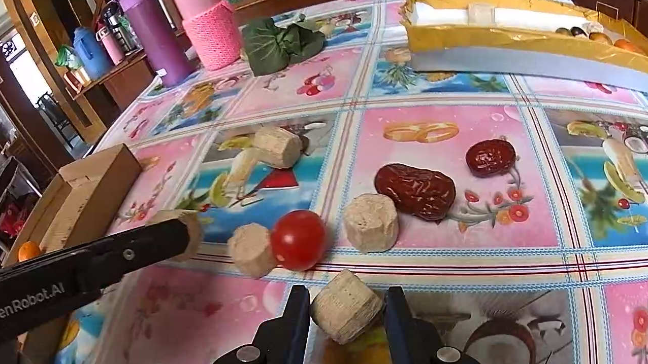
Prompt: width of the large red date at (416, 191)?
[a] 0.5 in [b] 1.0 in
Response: b

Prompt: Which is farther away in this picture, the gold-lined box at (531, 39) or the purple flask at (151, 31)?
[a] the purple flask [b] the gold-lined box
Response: a

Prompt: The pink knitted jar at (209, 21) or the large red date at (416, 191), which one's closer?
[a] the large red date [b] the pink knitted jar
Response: a

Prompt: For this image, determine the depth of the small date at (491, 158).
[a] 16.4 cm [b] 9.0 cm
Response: a

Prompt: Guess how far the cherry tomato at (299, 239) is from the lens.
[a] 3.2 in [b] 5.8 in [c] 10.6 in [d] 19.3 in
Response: b

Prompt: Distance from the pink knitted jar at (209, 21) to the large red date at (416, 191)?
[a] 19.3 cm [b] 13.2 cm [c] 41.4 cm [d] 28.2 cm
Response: c

